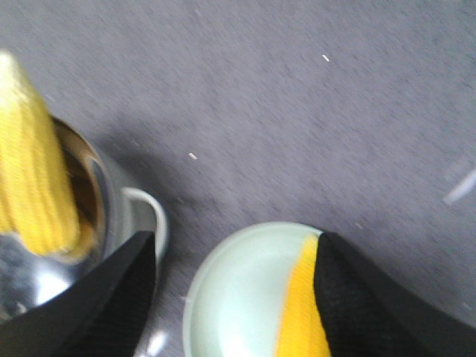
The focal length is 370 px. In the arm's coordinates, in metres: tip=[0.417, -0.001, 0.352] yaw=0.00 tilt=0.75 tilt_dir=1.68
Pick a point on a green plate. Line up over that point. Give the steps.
Green plate: at (235, 299)
Spot straight below the gripper: (258, 294)
Error right in the image: about -0.024 m
Error up in the image: about -0.005 m
Image right, in the arm's axes = (cos(yaw), sin(yaw)) = (cos(0.00), sin(0.00)) = (1.000, 0.000)
Image up, in the arm's axes = (-sin(yaw), cos(yaw)) = (0.000, 1.000)
Move = error right * image right + error up * image up = -0.024 * (1.000, 0.000) + (-0.005) * (0.000, 1.000) = (-0.024, -0.005) m
Target = tip + move = (0.417, -0.001) + (-0.024, -0.005) = (0.393, -0.006) m
Length of the move = sqrt((-0.024)^2 + (-0.005)^2) = 0.025 m
Lined up to begin with (within 0.02 m)? 0.025 >= 0.02, so no
